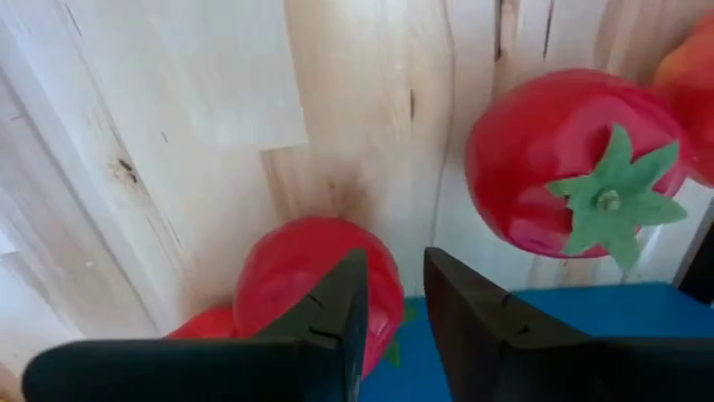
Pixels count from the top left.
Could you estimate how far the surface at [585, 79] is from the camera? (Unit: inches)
The depth is 4.5 in.

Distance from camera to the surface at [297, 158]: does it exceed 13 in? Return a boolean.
false

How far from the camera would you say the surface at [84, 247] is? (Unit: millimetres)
That's 158 mm.

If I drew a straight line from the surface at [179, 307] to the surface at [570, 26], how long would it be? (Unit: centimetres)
21.8 cm or so.

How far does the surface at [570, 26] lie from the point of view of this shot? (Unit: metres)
Roughly 0.142 m.

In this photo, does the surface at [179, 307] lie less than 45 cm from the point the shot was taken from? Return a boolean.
true

